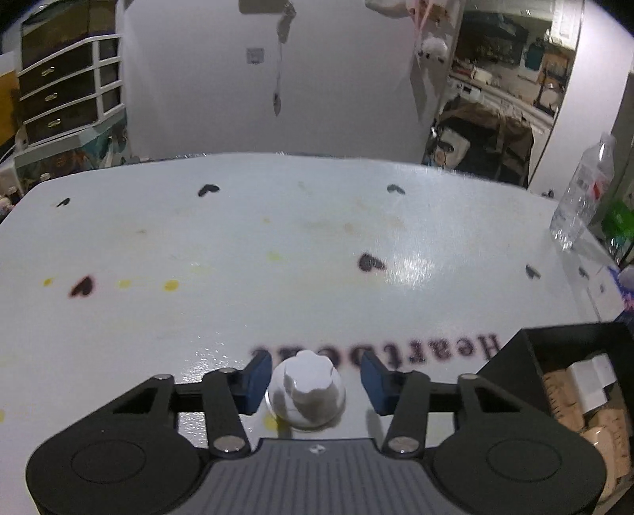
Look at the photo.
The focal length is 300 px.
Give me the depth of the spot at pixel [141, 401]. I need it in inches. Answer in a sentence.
The spot at pixel [141, 401] lies at roughly 3.1 inches from the camera.

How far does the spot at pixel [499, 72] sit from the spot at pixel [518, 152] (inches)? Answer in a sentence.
The vector from the spot at pixel [518, 152] to the spot at pixel [499, 72] has a length of 86.5 inches.

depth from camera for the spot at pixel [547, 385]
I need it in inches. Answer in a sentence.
Along the camera's viewing axis, the spot at pixel [547, 385] is 7.2 inches out.

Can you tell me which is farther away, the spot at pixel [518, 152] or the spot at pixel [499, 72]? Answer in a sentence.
Depth comparison of the spot at pixel [518, 152] and the spot at pixel [499, 72]: the farther is the spot at pixel [499, 72].

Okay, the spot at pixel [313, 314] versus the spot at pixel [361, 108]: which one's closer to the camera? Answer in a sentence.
Of the spot at pixel [313, 314] and the spot at pixel [361, 108], the shallower in depth is the spot at pixel [313, 314].

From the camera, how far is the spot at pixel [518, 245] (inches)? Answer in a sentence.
In this image, the depth of the spot at pixel [518, 245] is roughly 13.9 inches.

